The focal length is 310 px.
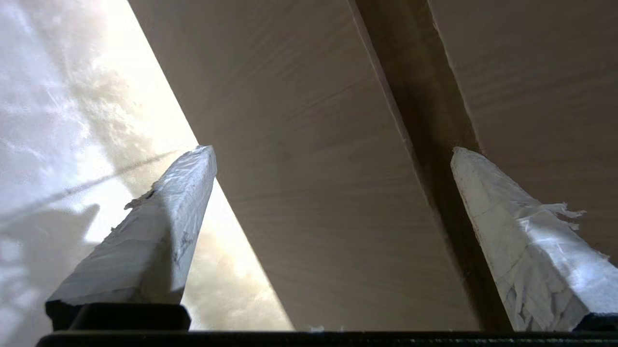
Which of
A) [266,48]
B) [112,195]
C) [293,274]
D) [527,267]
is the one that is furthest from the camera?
[112,195]

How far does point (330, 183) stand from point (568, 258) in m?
0.152

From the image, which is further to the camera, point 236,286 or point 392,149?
point 236,286

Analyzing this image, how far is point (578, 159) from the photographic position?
10.9cm

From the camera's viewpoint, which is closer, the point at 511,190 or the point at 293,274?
the point at 511,190

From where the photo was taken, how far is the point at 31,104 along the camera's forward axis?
0.442m

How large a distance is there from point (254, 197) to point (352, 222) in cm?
12.7

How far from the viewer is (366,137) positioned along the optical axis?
0.565 ft

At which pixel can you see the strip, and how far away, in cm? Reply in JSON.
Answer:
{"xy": [309, 183], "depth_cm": 23.1}

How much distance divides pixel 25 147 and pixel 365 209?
49.0cm

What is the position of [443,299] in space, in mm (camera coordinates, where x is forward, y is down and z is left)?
(182, 72, -79)

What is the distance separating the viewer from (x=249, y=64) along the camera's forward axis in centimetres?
22.3

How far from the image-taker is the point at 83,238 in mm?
454

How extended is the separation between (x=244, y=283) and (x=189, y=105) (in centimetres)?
37.1

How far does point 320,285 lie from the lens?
0.285 metres

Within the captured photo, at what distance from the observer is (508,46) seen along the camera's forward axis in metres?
0.109

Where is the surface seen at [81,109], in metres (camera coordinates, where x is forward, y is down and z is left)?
(0.475, -0.100, 0.344)

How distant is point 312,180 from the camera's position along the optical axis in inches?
8.91
